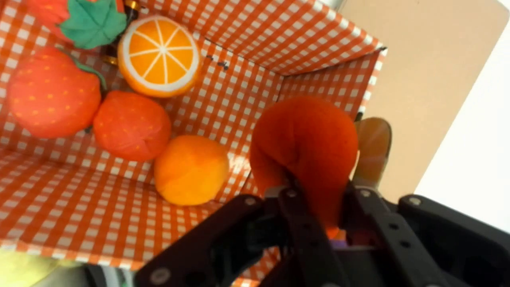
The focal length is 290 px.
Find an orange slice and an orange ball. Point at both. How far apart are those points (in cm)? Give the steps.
Orange slice: pixel (159, 56), depth ≈ 20.5 cm
Orange ball: pixel (191, 169), depth ≈ 22.1 cm
Offset across the image ≈ 8.3 cm
Depth offset = 22.1 − 20.5 = 1.6 cm
Total distance = √(offset across the image² + depth offset²) = √(8.3² + 1.6²) = 8.5 cm
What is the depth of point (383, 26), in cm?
27.9
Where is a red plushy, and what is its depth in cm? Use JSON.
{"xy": [306, 137], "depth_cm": 13.6}
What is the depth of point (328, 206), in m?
0.134
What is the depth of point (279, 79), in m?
0.269
